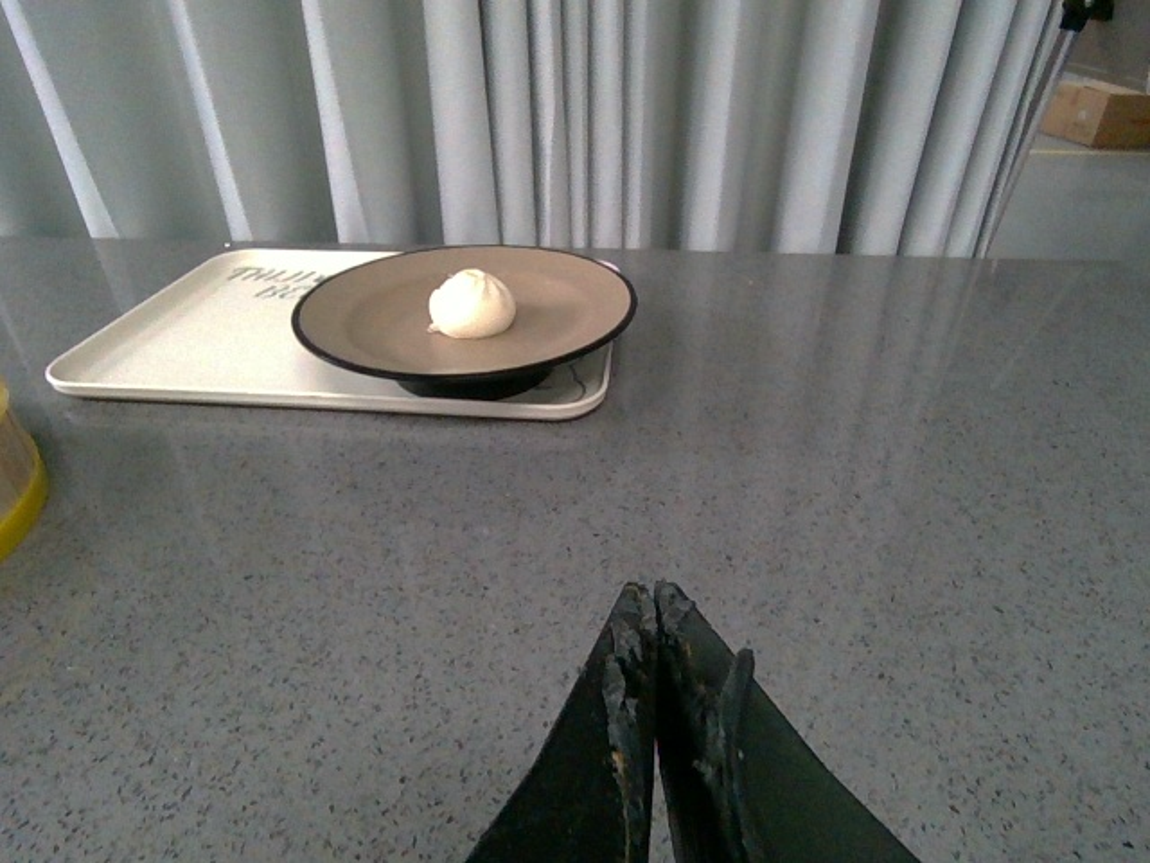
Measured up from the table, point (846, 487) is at 0.0 centimetres.
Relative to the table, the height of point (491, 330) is 3.2 centimetres.
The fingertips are 15.8 centimetres off the table.
